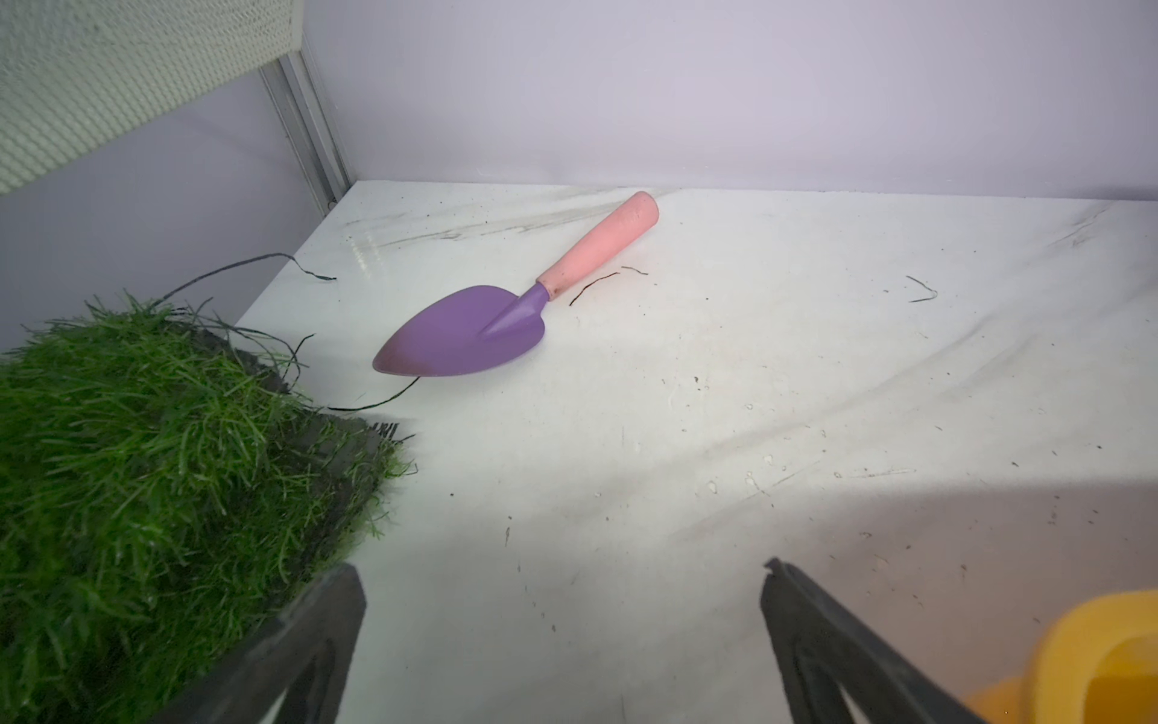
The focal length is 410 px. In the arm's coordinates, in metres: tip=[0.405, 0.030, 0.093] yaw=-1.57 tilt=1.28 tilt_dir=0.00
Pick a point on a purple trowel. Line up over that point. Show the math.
Purple trowel: at (463, 333)
Where the gripper would land: (574, 666)
Gap right in the picture ≈ -0.066 m
Gap up in the picture ≈ 0.155 m
Picture right, in the arm's axes = (cos(yaw), sin(yaw)) = (cos(-1.57), sin(-1.57)) = (0.001, -1.000)
Picture up, in the arm's axes = (-sin(yaw), cos(yaw)) = (1.000, 0.001)
Move = gap right × picture right + gap up × picture up = -0.066 × (0.001, -1.000) + 0.155 × (1.000, 0.001) = (0.155, 0.066) m
Goal = tip + move = (0.405, 0.030) + (0.155, 0.066) = (0.560, 0.096) m
Length of the move = √(0.155² + 0.066²) = 0.168 m
Lined up to begin with (within 0.02 m)? 0.168 ≥ 0.02, so no
